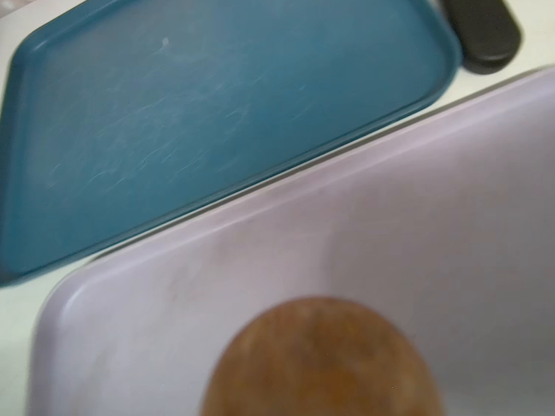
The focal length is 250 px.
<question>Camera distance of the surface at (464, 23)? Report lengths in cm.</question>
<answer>About 13.9 cm</answer>
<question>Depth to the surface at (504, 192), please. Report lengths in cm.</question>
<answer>About 11.9 cm</answer>
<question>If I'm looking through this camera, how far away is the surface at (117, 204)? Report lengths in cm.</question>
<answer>About 20.6 cm</answer>
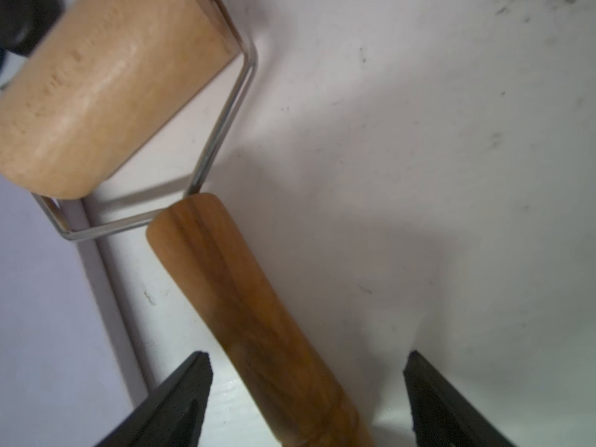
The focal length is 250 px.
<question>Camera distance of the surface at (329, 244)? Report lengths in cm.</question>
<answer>About 10.2 cm</answer>
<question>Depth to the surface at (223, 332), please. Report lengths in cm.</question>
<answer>About 8.8 cm</answer>
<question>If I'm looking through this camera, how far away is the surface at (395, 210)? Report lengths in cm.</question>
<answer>About 9.5 cm</answer>
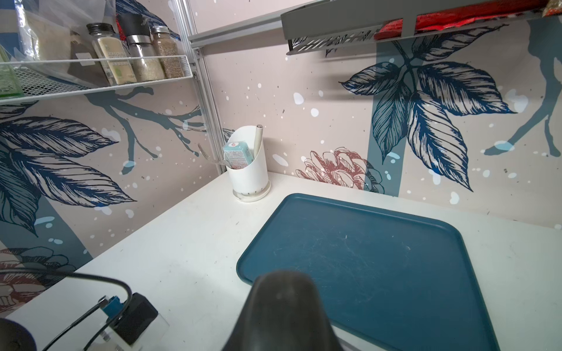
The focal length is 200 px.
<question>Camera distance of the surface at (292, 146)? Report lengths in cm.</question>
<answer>About 63.8 cm</answer>
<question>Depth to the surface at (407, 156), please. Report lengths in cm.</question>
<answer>About 48.5 cm</answer>
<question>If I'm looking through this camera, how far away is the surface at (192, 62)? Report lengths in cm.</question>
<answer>About 63.2 cm</answer>
